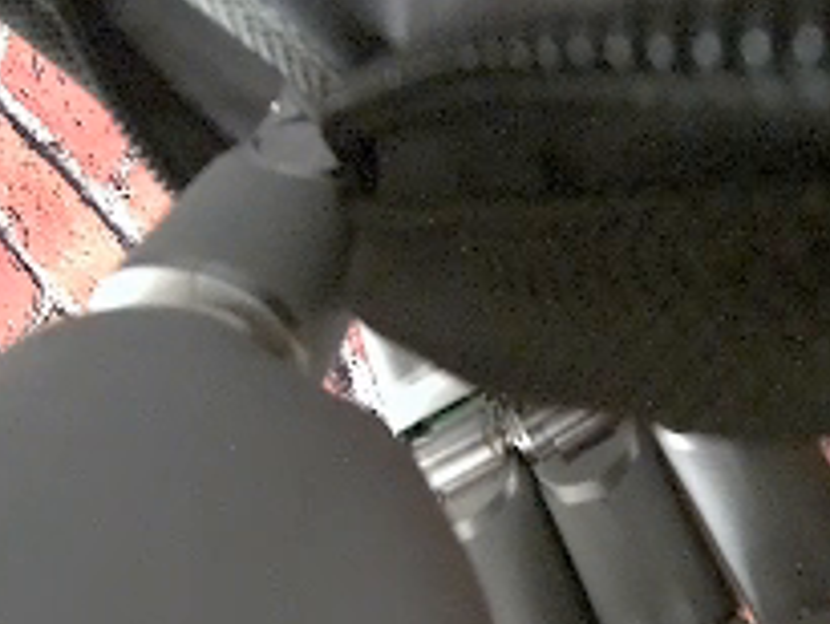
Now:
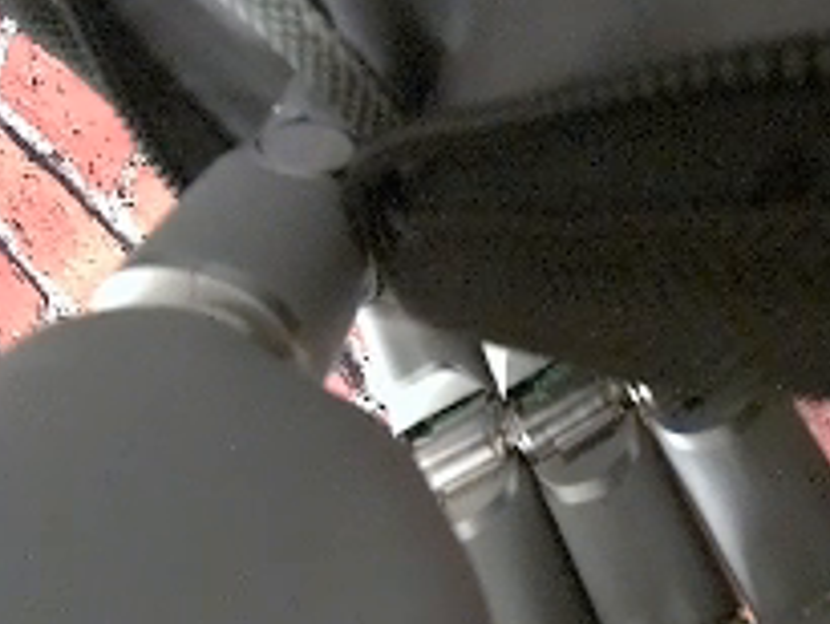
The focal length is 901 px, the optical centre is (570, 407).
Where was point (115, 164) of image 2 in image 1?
[112, 156]
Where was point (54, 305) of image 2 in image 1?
[50, 297]
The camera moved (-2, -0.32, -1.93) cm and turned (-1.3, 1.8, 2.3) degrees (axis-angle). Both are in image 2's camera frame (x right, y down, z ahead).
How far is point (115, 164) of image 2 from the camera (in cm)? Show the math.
Same point in image 1: (112, 156)
Lens distortion: small, but non-square pixels can throw off triangulation
Depth by eye: about 54.0 cm
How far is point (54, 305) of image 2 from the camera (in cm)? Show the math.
Same point in image 1: (50, 297)
Lens distortion: small, but non-square pixels can throw off triangulation
Depth by eye: about 58.5 cm
